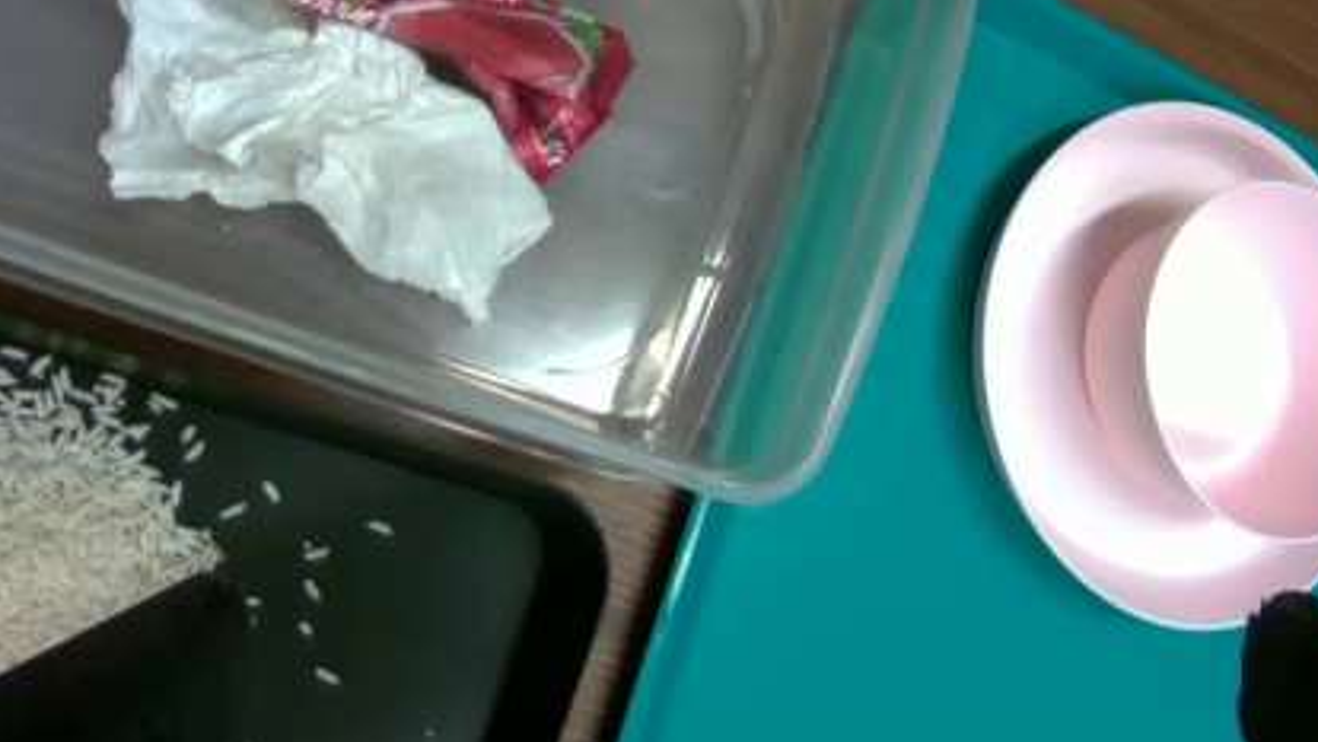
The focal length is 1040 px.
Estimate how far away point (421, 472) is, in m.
0.29
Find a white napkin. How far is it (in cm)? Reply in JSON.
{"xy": [281, 106], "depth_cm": 25.6}
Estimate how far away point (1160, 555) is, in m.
0.37
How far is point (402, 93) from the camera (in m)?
0.27
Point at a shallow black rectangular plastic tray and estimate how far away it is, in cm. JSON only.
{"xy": [456, 609], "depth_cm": 29.2}
